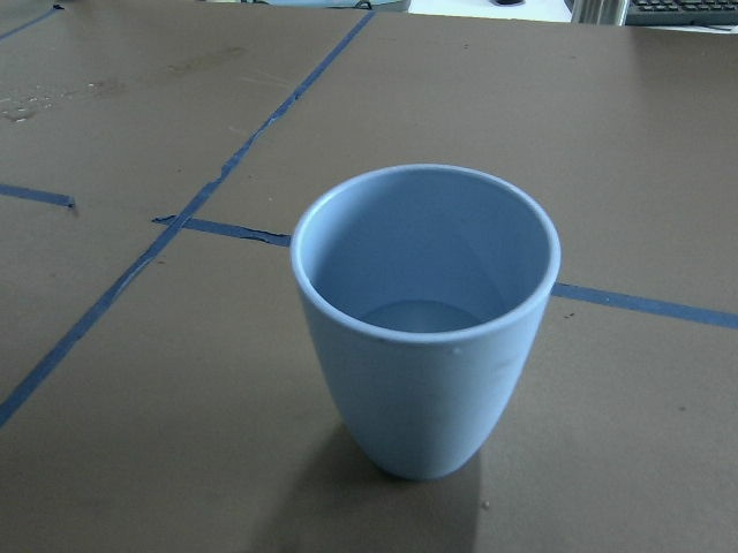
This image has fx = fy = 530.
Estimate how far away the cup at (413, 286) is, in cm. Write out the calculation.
Actual span ≈ 10.5 cm
Edge pixels: (356, 439), (458, 167)
Span in the image = sqrt((458 - 356)^2 + (439 - 167)^2) = 290 px
Depth = focal length * actual span / span in the image = 530 * 10.5 / 290 = 19.2 cm
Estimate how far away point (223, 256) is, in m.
0.316
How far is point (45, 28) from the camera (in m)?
0.628
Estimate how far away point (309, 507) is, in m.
0.207
